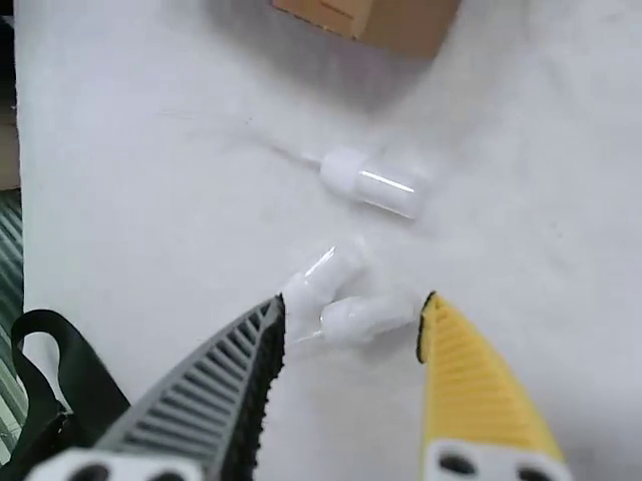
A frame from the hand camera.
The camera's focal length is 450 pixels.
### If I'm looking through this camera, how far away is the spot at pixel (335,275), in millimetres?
210 mm

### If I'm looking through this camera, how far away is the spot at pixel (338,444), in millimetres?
247 mm

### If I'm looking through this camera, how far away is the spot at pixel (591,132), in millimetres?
145 mm

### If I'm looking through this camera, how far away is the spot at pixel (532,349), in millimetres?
170 mm

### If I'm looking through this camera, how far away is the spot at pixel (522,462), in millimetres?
75 mm

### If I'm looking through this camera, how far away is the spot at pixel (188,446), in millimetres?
80 mm

